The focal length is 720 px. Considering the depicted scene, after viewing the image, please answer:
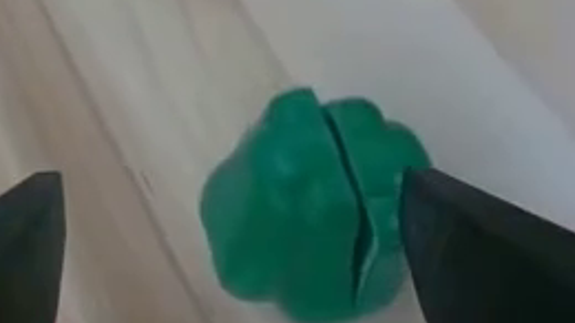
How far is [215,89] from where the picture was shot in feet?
0.658

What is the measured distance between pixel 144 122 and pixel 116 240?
0.034m

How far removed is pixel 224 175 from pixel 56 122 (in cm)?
8.9

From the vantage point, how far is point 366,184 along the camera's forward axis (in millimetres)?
133

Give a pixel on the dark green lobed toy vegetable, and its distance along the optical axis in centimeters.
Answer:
(317,209), 13.4 centimeters

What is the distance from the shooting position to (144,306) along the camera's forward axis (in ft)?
0.654

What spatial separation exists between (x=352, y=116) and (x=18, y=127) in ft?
0.423

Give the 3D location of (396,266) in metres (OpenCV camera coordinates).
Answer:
(0.020, 0.019, 0.145)

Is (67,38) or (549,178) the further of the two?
(67,38)

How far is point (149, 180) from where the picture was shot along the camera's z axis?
0.203m

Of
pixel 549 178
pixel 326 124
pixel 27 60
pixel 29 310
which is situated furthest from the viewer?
pixel 27 60

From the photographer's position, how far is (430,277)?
0.103 meters

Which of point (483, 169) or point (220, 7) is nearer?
point (483, 169)

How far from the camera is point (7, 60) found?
227 millimetres

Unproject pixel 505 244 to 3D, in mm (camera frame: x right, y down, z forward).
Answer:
(23, 9, 85)

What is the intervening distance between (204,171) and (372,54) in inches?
2.15

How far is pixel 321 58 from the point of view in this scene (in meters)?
0.192

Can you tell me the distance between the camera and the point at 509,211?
0.095 meters
